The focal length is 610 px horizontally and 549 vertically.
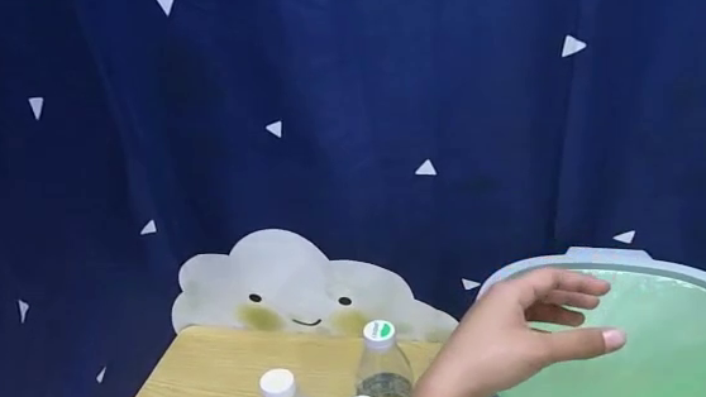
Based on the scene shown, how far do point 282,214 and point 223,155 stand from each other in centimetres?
11.0

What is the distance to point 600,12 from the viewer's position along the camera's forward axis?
1.843ft

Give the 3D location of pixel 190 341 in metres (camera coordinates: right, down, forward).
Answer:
(-0.244, 0.240, 0.904)

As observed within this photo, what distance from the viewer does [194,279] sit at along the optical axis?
2.915 feet

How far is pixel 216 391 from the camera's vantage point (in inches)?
32.50

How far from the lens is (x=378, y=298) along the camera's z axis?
823 millimetres

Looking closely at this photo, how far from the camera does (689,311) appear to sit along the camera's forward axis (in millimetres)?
543

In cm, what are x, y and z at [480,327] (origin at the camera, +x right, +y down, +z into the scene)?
(7.7, 8.7, 35.5)

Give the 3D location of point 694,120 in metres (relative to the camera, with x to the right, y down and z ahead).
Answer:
(0.343, -0.086, 0.602)

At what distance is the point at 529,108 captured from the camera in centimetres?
62.2

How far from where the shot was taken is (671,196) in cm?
65.8

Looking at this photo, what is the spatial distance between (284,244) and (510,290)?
47.0 cm

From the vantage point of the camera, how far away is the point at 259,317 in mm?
898

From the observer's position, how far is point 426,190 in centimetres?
70.9
